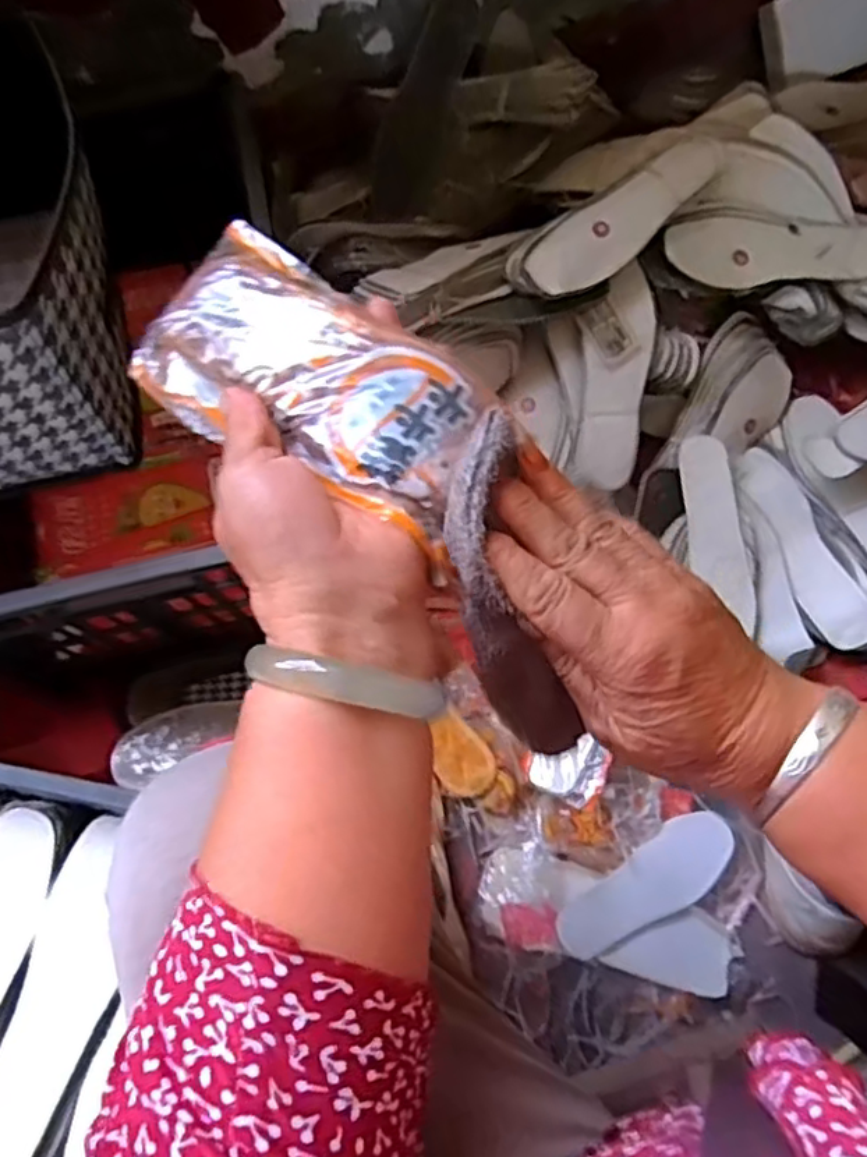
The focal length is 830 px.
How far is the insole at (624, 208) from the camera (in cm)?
77.9
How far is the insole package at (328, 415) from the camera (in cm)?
34.1
